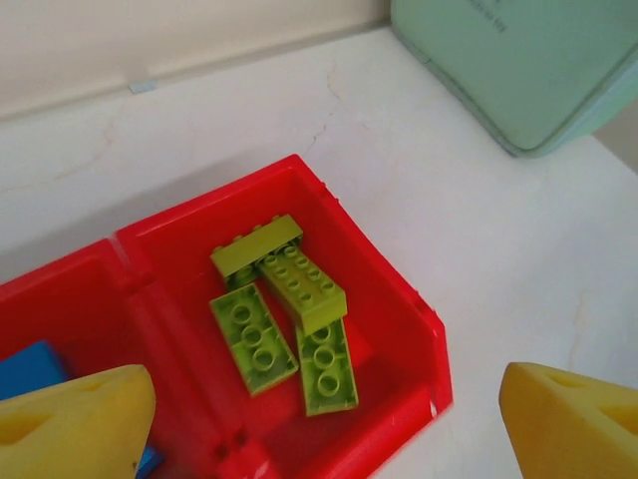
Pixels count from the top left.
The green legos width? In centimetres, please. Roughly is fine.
3

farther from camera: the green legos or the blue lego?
green legos

